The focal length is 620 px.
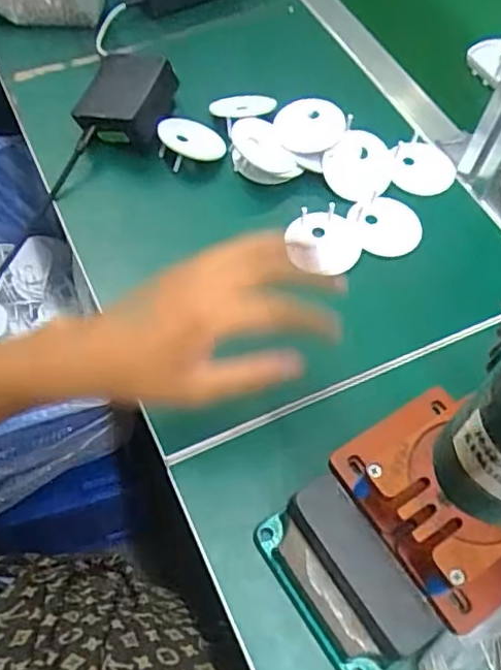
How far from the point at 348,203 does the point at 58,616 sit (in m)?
0.42

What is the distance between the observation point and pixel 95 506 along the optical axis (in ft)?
2.71

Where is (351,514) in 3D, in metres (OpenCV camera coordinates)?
(0.057, 0.101, 0.352)

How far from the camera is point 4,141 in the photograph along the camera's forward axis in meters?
0.75

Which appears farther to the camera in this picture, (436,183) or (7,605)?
(436,183)

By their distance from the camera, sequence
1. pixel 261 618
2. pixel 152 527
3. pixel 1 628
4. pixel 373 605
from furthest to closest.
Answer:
pixel 152 527 → pixel 1 628 → pixel 261 618 → pixel 373 605

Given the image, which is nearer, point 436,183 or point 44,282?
point 436,183

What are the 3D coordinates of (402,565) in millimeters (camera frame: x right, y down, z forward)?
(82, 124, 337)

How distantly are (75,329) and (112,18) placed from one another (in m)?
0.37

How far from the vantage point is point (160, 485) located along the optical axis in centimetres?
82.4

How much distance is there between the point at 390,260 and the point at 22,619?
40.8 centimetres

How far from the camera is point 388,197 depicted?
0.54 m

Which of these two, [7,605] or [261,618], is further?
[7,605]

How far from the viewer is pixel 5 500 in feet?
2.10

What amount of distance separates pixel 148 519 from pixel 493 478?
698 mm

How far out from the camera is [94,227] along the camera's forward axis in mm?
591

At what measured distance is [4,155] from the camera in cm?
76.4

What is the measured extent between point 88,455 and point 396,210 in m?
0.42

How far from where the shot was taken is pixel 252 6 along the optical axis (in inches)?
26.32

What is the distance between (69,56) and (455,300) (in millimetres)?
435

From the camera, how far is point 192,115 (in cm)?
56.5

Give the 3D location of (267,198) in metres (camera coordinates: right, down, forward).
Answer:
(0.015, -0.121, 0.552)

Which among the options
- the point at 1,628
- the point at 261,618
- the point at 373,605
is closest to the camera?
the point at 373,605
